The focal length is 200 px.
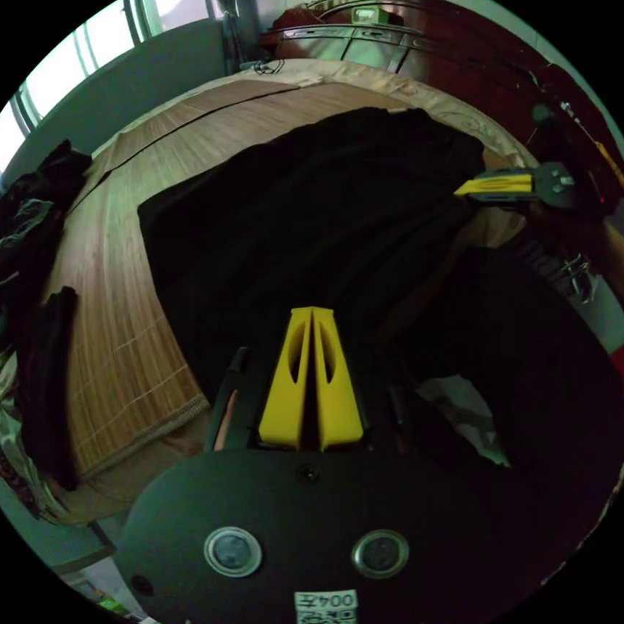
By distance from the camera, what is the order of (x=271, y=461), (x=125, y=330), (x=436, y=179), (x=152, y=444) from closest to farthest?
(x=271, y=461) → (x=152, y=444) → (x=125, y=330) → (x=436, y=179)

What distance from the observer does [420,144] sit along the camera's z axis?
0.331 metres

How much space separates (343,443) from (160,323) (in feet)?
0.946

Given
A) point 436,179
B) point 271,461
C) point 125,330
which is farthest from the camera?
point 436,179

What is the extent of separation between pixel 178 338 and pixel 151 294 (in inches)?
4.29

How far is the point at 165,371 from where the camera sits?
0.217 meters

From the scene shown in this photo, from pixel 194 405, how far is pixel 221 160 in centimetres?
50.3

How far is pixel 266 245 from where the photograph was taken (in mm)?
255

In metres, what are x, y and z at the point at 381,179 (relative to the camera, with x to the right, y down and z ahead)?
(0.116, -0.222, 0.292)

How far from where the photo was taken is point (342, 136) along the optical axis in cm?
31.8

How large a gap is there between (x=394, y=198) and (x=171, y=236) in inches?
13.58

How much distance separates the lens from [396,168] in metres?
0.302

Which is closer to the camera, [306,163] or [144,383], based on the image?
[144,383]

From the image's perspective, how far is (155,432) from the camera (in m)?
0.185

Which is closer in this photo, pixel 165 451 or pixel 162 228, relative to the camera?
pixel 165 451

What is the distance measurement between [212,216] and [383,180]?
0.279m

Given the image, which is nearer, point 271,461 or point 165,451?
point 271,461

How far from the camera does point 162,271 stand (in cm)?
24.5

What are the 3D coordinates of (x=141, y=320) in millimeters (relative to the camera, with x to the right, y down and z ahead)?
(-254, 12, 242)

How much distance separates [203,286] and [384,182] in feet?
1.046

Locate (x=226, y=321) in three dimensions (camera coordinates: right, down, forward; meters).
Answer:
(-0.099, 0.011, 0.226)

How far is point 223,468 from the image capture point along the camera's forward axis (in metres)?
0.044

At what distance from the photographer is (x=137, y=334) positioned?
0.234 metres
